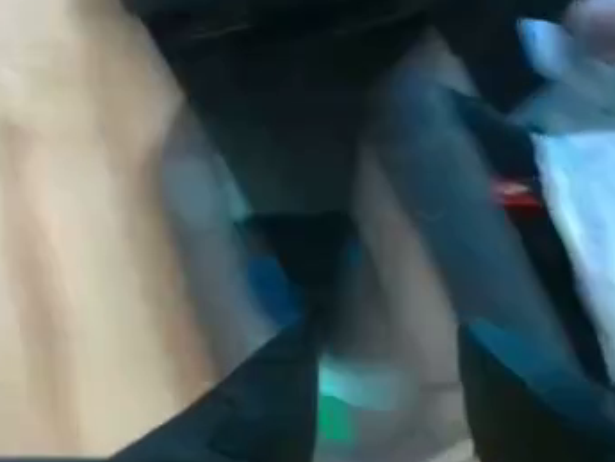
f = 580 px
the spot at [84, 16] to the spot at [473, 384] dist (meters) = 0.290
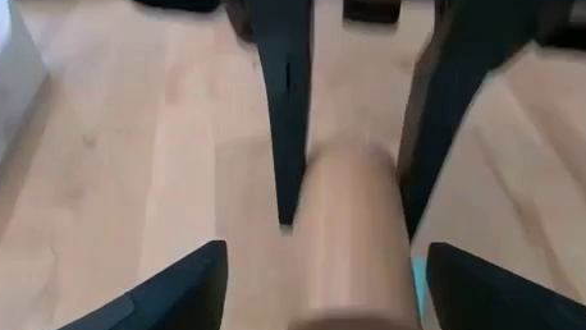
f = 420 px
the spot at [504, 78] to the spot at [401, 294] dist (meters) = 0.317
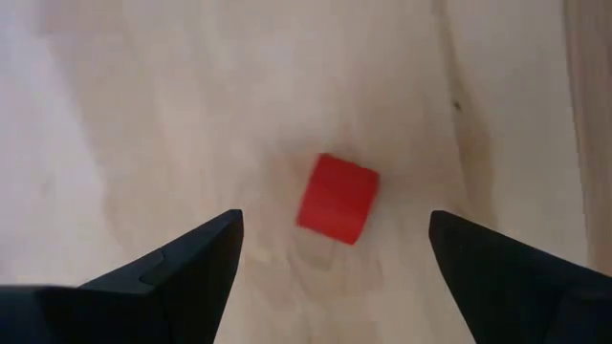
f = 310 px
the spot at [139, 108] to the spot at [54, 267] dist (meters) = 0.124
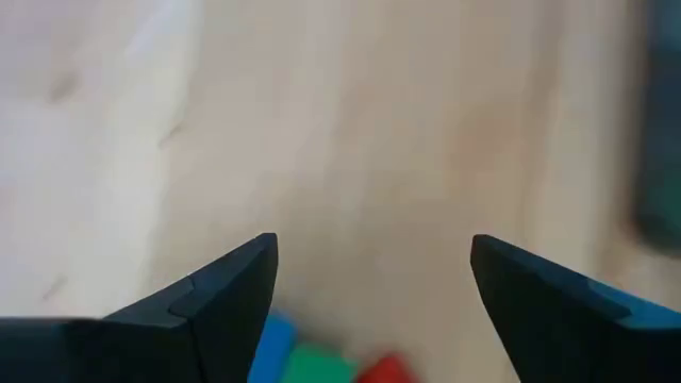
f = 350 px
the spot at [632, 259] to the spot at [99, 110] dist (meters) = 0.303
